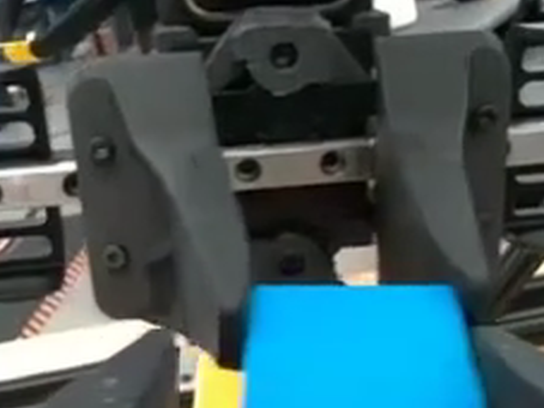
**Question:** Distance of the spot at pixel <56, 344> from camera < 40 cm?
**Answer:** nope

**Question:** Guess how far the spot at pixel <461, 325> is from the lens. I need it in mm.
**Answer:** 104 mm

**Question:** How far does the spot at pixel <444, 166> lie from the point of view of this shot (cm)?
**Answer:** 13.6 cm

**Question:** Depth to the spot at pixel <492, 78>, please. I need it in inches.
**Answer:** 6.6 in

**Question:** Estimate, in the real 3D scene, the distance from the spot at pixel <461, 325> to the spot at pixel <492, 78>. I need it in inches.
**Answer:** 3.1 in

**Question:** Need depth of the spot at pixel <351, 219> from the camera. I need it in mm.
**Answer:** 196 mm

